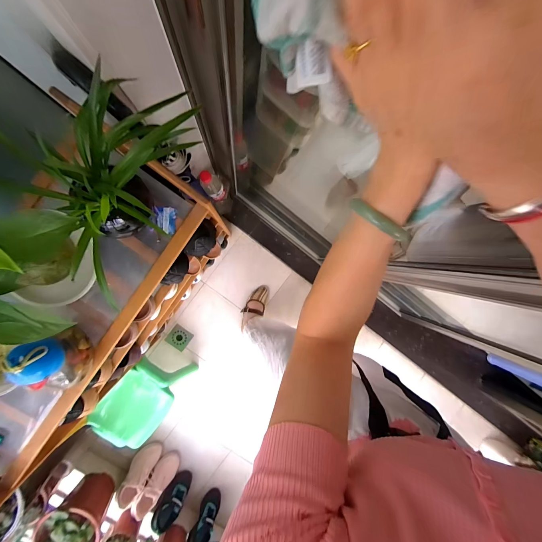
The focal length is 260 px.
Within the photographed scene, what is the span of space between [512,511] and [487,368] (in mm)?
1541

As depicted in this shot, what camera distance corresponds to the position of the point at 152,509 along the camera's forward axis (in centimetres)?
112.2

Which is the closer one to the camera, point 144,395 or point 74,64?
point 74,64

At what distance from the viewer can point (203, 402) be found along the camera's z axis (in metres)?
1.308

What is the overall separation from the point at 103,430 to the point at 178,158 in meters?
1.004

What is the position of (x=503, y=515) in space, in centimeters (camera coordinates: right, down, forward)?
(17.2, 18.1, 19.4)

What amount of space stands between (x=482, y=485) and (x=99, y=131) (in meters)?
0.488

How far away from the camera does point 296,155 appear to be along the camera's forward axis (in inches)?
45.21

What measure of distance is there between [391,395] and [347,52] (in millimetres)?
591

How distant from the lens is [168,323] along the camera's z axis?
1197 mm

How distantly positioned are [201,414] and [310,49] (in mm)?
1455

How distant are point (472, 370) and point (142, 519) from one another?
169.2 centimetres

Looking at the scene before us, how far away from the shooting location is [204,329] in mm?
1257

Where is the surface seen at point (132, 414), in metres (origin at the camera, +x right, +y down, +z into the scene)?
(-0.504, 0.522, 0.955)

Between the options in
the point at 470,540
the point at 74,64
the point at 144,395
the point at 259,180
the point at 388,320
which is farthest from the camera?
the point at 388,320

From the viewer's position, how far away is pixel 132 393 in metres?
0.939

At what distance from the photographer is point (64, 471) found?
1.052 meters

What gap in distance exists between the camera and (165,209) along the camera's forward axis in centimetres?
42.7

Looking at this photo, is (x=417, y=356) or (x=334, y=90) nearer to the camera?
(x=334, y=90)

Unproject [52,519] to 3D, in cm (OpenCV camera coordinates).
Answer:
(-76.7, 87.5, 92.3)

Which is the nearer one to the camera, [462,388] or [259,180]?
[259,180]

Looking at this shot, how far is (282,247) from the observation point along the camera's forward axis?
122.2 centimetres

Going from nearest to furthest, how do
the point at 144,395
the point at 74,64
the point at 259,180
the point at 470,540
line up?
the point at 470,540 < the point at 74,64 < the point at 144,395 < the point at 259,180
